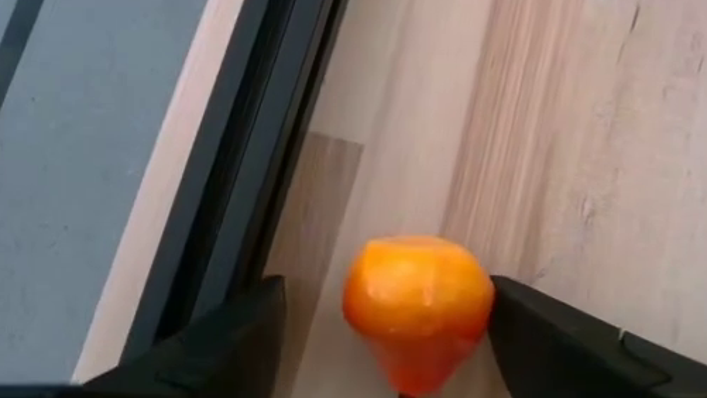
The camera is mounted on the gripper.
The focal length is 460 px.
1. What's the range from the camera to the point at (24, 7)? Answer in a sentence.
It's 45.5 in away.
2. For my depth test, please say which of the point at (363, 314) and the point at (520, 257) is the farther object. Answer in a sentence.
My answer is the point at (520, 257).
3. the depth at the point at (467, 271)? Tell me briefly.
Close to 3.4 in.
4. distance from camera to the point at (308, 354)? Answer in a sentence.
It's 4.2 in away.
